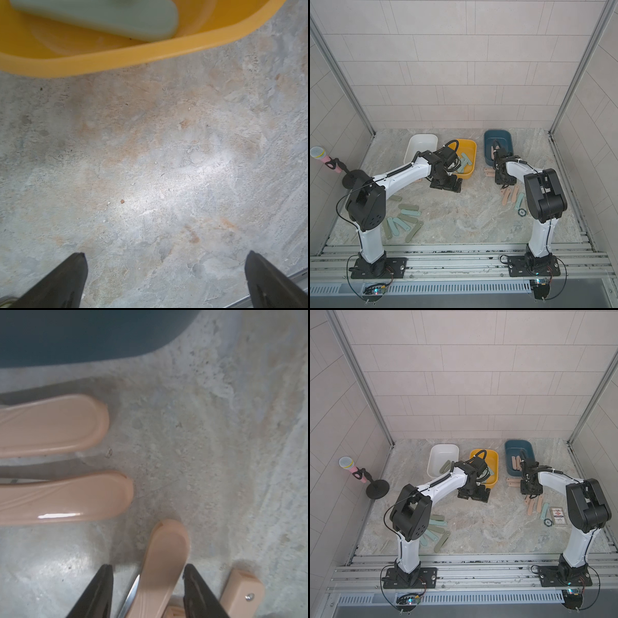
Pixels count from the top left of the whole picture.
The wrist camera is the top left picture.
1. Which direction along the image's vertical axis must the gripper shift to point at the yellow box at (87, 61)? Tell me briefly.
Up, in the camera frame.
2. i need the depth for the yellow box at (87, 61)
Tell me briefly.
6.5 centimeters from the camera.
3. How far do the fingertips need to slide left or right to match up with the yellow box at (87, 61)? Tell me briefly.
From here, 3.0 centimeters to the left.
